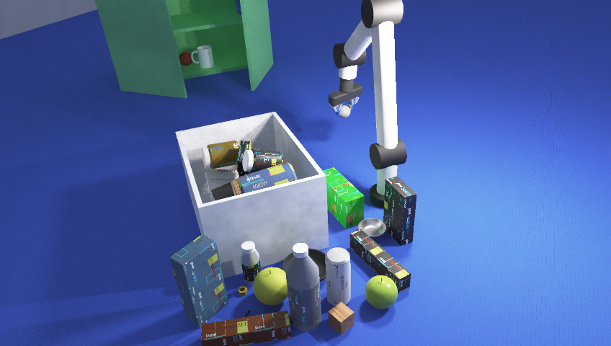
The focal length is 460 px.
I want to know how far the bottle seen at 250,262 is from the camera.
1) 0.73 meters
2) 1.04 meters
2
Work out how far the jar seen at 261,159 is from the camera's viewpoint.
1) 0.64 meters
2) 2.13 meters
3) 1.17 meters
4) 0.35 meters
3
What is the direct line distance between the box seen at 344,199 and the spot at pixel 372,162?
1) 0.28 meters
2) 0.15 meters
3) 0.54 meters
4) 1.01 meters
2
The spot at pixel 150,70 — depth?
1) 7.27 meters
2) 13.60 meters
3) 2.08 meters
4) 3.89 meters
3
How much farther into the scene does the bowl seen at 373,227 lie than the spot at pixel 271,275?
1) 0.23 meters
2) 0.76 meters
3) 0.35 meters
4) 0.51 meters
1
please estimate depth for the box seen at 344,199
1) 0.58 meters
2) 1.20 meters
2
How far off is the spot at pixel 372,162 from whoever took this picture?
1) 1.28 meters
2) 0.74 meters
1
